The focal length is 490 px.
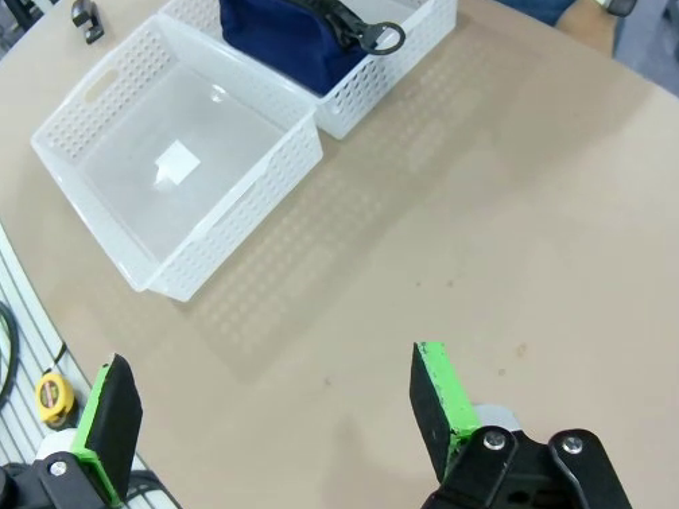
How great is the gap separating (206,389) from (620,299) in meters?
0.358

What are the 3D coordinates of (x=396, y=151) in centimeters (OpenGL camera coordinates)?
(5.5, 9.7, -45.5)

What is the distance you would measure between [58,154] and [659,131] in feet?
2.129

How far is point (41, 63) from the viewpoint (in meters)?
0.679

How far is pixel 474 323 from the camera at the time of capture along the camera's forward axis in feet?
1.252

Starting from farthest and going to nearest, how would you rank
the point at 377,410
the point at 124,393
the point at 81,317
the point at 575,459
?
1. the point at 81,317
2. the point at 377,410
3. the point at 124,393
4. the point at 575,459

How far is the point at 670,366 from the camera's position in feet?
1.056

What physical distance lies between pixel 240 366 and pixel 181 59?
1.236ft

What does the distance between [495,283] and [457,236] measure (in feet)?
0.175

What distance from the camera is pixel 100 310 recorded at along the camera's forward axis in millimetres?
471

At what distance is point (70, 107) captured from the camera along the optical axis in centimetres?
49.8

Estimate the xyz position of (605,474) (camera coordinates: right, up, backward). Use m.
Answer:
(0.054, -0.044, -0.082)

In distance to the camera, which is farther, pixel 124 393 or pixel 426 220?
pixel 426 220

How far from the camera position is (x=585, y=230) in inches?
15.04

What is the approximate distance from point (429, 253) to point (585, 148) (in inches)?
6.91

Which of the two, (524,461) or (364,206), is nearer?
(524,461)

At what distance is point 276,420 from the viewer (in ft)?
1.276

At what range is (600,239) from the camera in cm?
37.3

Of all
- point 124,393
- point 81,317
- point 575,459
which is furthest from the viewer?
point 81,317

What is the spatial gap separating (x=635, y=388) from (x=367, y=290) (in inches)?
9.37

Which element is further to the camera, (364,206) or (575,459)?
(364,206)

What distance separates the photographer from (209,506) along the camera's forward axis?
371mm

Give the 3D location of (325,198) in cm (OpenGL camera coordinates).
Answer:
(-1.3, 5.2, -45.9)
